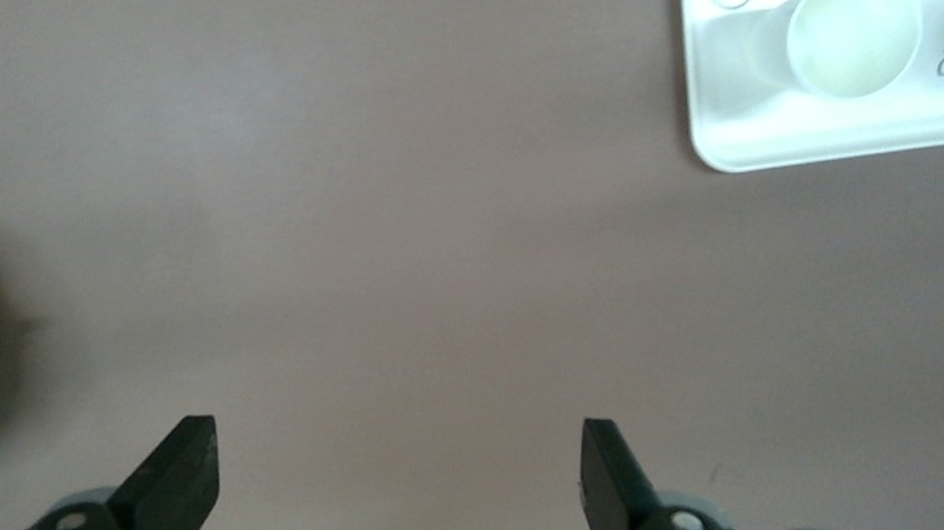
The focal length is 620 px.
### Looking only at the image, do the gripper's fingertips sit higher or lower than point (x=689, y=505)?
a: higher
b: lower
a: higher

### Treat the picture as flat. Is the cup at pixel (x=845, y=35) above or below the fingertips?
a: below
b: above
b: above

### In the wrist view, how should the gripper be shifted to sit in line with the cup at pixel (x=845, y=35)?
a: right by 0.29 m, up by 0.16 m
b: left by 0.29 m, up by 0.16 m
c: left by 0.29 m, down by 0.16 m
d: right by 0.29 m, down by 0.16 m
a: right by 0.29 m, up by 0.16 m

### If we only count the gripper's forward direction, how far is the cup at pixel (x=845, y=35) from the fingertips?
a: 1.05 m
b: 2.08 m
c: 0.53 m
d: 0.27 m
d: 0.27 m

